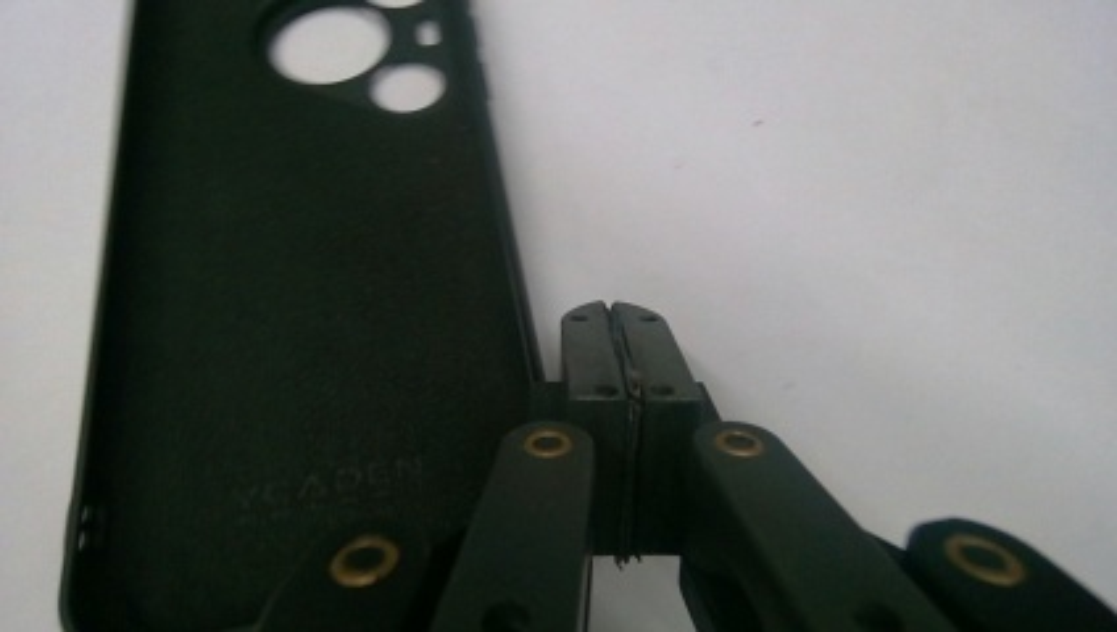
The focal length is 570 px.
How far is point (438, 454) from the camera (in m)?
0.095
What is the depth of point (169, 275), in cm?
10.5
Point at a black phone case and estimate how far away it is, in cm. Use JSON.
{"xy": [314, 369], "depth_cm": 9.9}
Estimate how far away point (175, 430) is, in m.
0.094
